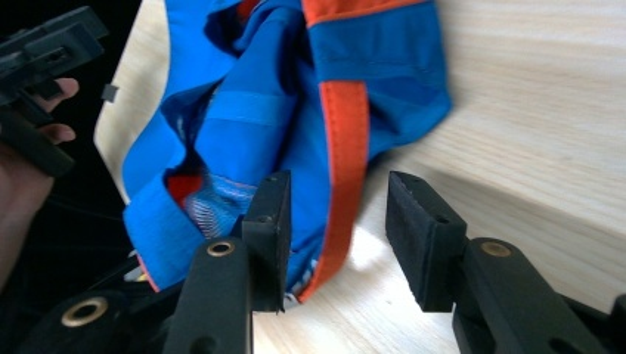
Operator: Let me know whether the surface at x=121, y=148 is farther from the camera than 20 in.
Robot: no
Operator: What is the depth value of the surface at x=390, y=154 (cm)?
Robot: 12.6 cm
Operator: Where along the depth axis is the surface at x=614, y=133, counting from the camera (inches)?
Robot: 3.3 in
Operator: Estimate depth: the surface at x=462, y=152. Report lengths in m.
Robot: 0.108 m
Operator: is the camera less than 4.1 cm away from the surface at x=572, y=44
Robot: no
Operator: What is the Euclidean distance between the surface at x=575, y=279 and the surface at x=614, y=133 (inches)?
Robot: 1.6 in
